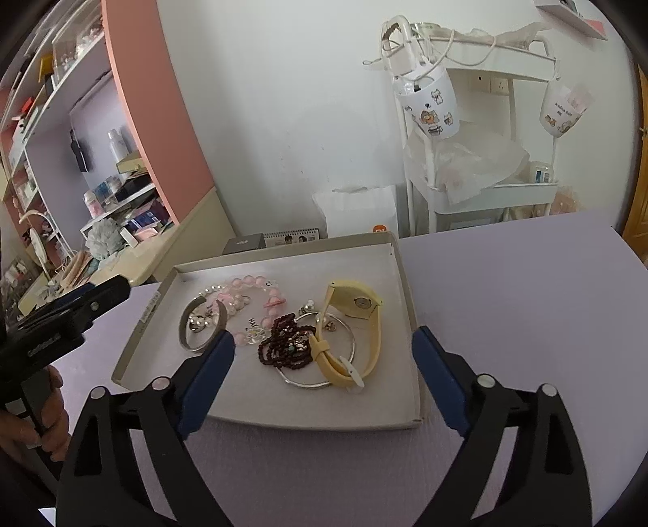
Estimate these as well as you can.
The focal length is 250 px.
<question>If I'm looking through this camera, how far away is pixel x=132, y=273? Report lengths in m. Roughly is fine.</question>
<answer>That's 0.42 m.</answer>
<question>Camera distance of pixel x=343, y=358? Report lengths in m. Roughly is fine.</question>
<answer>About 0.16 m.</answer>
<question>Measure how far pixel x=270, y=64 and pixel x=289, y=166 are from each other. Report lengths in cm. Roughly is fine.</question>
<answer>My estimate is 32 cm.</answer>
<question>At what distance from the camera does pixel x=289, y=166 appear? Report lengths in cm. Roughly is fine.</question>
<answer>Around 70 cm.</answer>
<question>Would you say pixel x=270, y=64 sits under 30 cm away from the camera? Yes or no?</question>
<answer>no</answer>
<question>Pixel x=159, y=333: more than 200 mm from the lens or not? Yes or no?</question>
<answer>yes</answer>
